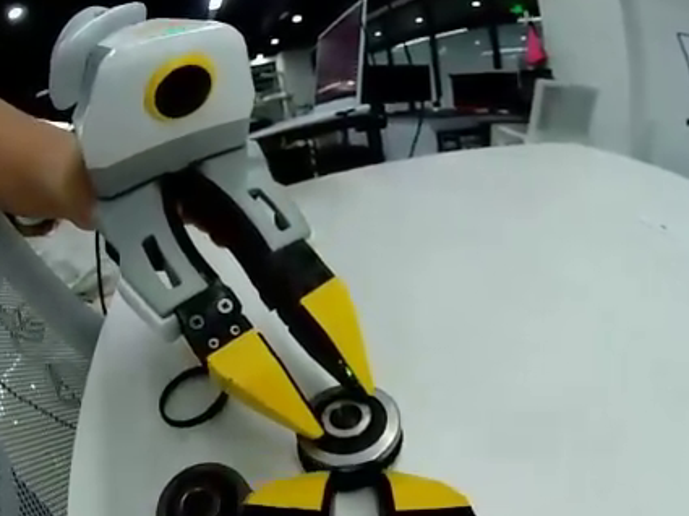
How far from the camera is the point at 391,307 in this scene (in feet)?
0.709

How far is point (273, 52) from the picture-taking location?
4.301m

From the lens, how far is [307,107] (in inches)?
173.73

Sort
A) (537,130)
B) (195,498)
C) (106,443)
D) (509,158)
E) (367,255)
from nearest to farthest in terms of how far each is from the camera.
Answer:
(195,498) → (106,443) → (367,255) → (509,158) → (537,130)

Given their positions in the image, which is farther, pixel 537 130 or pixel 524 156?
pixel 537 130

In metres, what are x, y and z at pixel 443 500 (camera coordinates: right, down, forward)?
(0.028, 0.068, 0.076)

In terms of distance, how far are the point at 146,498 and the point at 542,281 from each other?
275mm

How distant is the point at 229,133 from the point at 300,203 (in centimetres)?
32.6

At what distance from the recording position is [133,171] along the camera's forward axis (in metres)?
0.113

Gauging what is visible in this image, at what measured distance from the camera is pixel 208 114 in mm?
119

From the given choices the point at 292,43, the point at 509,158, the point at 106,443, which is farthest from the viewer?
the point at 292,43

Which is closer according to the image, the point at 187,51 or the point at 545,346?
the point at 187,51

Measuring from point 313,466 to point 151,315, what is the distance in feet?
0.270

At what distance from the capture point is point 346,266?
27.5cm

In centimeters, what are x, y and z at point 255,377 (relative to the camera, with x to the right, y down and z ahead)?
(-3.1, 4.0, 11.0)

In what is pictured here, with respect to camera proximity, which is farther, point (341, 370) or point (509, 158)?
point (509, 158)

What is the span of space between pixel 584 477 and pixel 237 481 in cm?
13.6

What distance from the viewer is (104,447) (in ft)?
0.439

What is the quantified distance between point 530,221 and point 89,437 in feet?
1.355

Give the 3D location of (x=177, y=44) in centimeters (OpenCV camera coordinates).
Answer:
(-5.8, -7.6, 9.2)

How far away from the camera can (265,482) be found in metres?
0.116

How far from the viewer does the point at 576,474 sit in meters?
0.092

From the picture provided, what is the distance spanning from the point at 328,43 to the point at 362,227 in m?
0.636
